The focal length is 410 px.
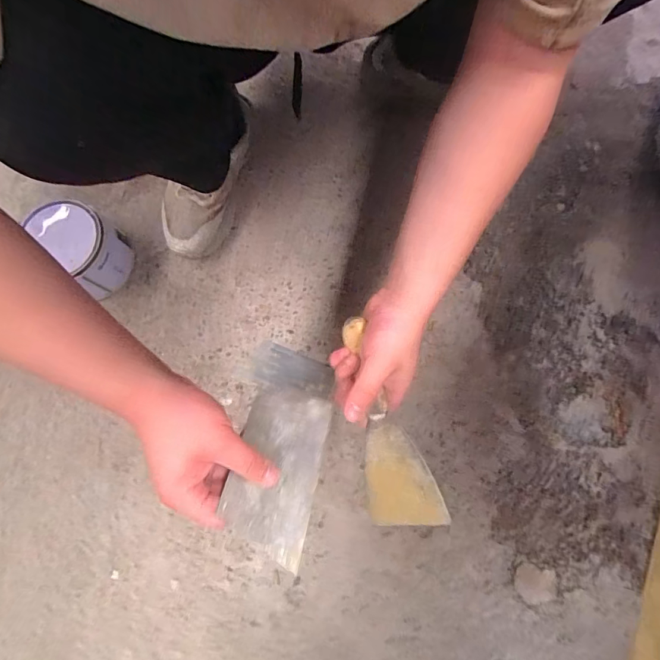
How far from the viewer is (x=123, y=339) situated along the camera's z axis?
1.117ft

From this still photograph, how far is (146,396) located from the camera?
0.327m

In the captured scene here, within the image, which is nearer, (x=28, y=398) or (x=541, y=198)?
(x=28, y=398)

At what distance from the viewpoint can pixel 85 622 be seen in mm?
581

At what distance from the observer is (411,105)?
0.701 m

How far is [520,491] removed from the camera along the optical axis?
598 millimetres

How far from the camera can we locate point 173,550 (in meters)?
0.592

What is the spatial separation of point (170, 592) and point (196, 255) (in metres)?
0.494

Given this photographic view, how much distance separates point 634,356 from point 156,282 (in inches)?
29.85

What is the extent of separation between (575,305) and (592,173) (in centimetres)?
23.9

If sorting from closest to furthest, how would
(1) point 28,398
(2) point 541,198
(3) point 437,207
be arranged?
(3) point 437,207 < (1) point 28,398 < (2) point 541,198

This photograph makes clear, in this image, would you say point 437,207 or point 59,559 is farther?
point 59,559

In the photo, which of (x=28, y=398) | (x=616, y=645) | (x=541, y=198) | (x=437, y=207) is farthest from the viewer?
(x=541, y=198)

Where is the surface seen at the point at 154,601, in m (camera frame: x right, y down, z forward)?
(-0.248, 0.383, 0.584)

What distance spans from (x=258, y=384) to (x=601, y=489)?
1.722 ft

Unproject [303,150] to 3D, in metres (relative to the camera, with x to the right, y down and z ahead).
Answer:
(-0.046, -0.310, 0.718)

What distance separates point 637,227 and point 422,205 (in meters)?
0.504

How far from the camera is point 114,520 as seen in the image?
60.0cm

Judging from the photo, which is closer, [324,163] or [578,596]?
[578,596]

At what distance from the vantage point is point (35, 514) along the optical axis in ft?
1.980

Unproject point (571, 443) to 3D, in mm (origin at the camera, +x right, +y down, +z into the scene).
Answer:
(357, 168, 613)

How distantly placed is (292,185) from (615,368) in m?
0.588

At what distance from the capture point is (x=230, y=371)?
2.115ft
